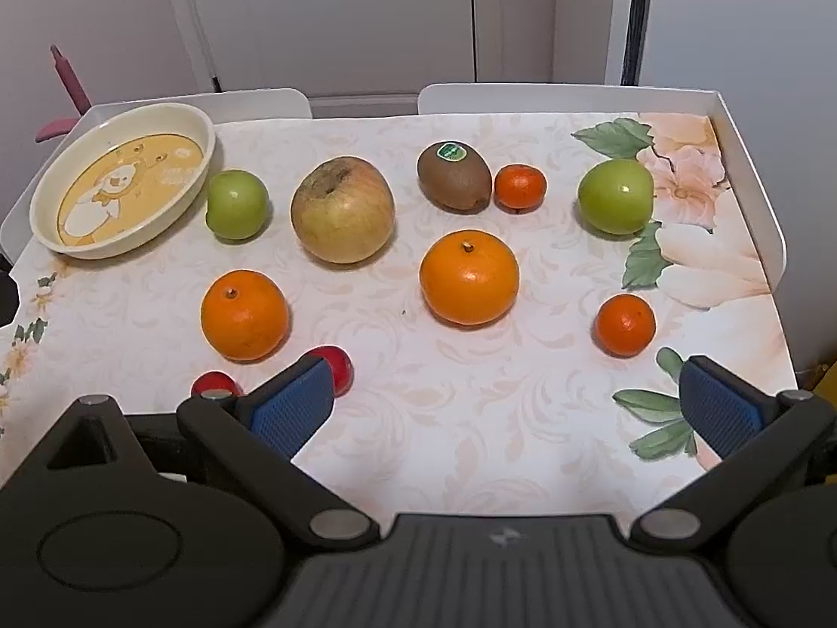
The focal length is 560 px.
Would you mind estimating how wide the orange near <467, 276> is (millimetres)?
62

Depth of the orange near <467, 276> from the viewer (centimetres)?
33.2

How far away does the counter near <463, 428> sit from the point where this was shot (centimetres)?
30.9

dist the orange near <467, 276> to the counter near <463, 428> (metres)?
0.089

